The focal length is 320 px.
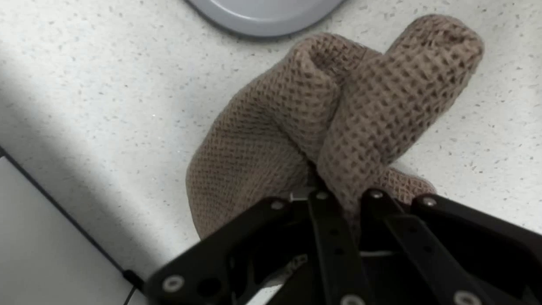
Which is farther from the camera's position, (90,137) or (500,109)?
(90,137)

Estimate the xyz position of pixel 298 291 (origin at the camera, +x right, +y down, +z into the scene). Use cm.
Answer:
(0.7, 3.5, 8.3)

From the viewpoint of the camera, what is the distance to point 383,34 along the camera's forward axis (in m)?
0.198

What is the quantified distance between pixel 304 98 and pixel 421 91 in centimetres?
4.3

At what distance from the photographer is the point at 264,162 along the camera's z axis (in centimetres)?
15.6

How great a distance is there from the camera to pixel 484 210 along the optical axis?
0.262 m

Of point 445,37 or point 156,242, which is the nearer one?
point 445,37

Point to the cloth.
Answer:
[261, 142]

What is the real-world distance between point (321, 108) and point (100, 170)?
24.3 centimetres

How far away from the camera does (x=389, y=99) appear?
4.54 inches

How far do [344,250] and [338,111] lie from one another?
2.40 inches

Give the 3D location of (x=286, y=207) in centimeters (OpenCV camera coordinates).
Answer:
(0.6, 2.0, 11.8)

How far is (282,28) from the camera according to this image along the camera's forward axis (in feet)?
0.624

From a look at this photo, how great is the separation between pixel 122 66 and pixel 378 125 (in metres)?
0.196

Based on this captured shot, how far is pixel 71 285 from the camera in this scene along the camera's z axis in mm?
319

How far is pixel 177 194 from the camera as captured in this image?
298 mm

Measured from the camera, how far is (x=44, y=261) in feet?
0.996
